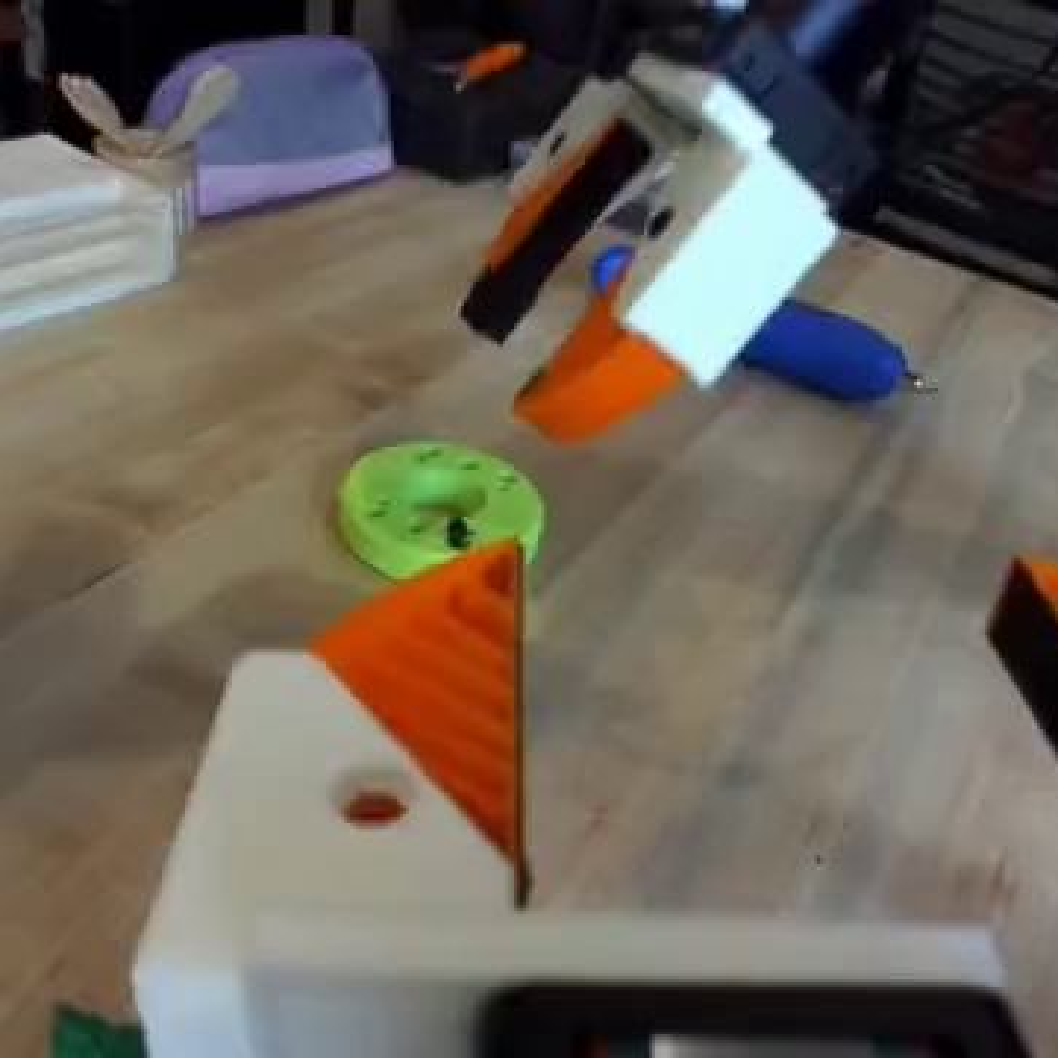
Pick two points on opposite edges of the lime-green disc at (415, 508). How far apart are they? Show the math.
Real span ≈ 8.9 cm
Opposite edges: (337, 519), (535, 492)
Span in pixels = √((535 − 337)² + (519 − 492)²) = 200 px
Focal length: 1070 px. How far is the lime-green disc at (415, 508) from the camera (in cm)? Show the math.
Distance = focal length × real span / span in pixels = 1070 × 8.9 / 200 = 47.6 cm
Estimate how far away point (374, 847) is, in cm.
10.1
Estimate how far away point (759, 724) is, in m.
0.412
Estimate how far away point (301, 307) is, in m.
0.631
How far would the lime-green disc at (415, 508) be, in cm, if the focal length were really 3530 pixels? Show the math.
Distance = focal length × real span / span in pixels = 3530 × 8.9 / 200 = 157.1 cm
